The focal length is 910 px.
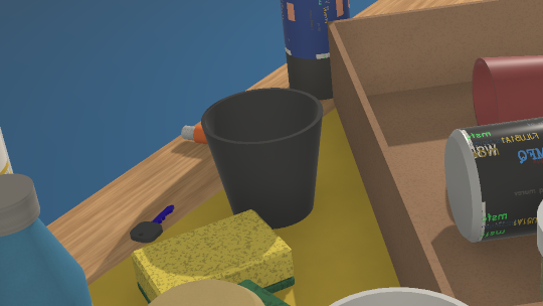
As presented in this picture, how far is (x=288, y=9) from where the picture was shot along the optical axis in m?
0.785

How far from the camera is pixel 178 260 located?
0.569 m

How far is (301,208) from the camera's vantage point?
640 millimetres

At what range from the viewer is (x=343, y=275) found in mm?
586

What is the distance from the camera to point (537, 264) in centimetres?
57.1

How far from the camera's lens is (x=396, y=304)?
1.313 ft

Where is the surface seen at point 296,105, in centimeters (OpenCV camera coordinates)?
(1.8, -3.5, 66.0)

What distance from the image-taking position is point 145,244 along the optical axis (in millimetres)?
642

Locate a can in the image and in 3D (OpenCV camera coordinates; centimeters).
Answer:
[536,166], at (16.1, 0.8, 55.5)

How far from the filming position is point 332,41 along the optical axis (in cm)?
75.5
